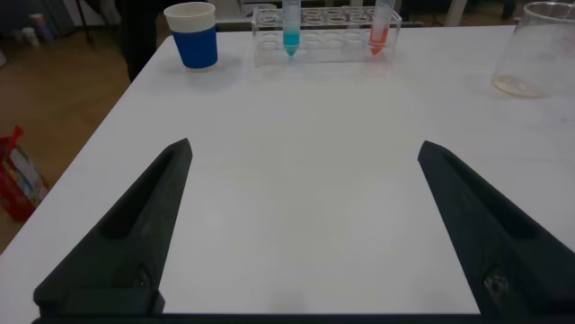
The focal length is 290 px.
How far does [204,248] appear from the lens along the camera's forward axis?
0.826 feet

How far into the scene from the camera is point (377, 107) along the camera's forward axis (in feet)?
1.317

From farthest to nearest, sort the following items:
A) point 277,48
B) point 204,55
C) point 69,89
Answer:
point 69,89 → point 277,48 → point 204,55

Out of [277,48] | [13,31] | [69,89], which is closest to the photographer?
[277,48]

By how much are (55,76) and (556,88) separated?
104.84 inches

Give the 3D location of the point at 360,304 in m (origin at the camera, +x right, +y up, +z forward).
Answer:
(0.059, -0.107, 0.216)

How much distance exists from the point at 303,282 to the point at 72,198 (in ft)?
0.813

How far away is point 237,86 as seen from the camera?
0.449 metres

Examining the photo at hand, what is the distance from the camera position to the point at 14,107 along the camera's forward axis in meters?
1.772

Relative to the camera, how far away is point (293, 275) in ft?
0.766

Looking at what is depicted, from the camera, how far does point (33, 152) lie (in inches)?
57.57

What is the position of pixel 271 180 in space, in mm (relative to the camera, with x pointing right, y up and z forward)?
(-11, -20, 307)

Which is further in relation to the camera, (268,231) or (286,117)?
(286,117)

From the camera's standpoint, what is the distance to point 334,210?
0.278m

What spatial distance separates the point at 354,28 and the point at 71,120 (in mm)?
1748

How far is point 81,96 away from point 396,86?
205.0 cm

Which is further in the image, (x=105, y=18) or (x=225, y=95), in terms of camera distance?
(x=105, y=18)

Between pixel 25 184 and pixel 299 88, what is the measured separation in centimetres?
117.3

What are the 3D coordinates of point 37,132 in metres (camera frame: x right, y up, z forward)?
(-1.351, 0.156, 1.581)

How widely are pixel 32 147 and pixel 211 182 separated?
5.598 ft

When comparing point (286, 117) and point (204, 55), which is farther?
point (204, 55)

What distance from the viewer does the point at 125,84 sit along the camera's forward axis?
195.1cm

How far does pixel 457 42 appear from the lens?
558mm
